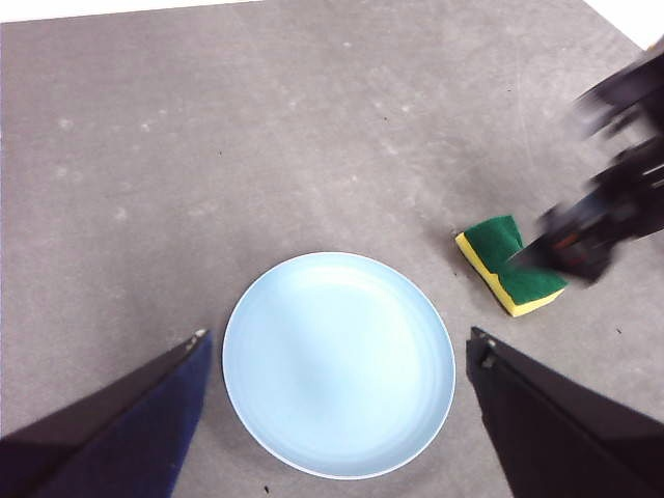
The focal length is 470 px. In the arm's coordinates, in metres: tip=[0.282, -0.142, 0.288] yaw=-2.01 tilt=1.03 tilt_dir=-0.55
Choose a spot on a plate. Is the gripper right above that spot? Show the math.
Plate: at (339, 361)
Spot straight below the gripper: below the image
Gap right in the image ≈ 0.046 m
Gap up in the image ≈ 0.120 m
Image right, in the arm's axes = (cos(yaw), sin(yaw)) = (cos(-2.01), sin(-2.01)) = (-0.425, -0.905)
Image up, in the arm's axes = (-sin(yaw), cos(yaw)) = (0.905, -0.425)
Move = gap right × image right + gap up × image up = 0.046 × (-0.425, -0.905) + 0.120 × (0.905, -0.425) = (0.089, -0.093) m
Goal = tip + move = (0.282, -0.142) + (0.089, -0.093) = (0.371, -0.235) m
Distance to move = √(0.089² + (-0.093)²) = 0.129 m
Lined up (within 0.02 m)? 0.129 ≥ 0.02, so no
